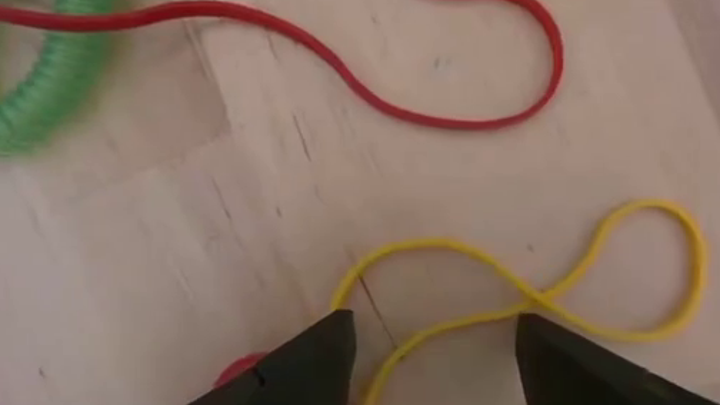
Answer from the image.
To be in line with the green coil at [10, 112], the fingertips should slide 98 millimeters to the left.
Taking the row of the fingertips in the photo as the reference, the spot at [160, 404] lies below it.
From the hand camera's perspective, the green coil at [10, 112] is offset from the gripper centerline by 49 millimeters up.
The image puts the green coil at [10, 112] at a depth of 103 millimeters.
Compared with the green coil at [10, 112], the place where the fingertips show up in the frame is lower.
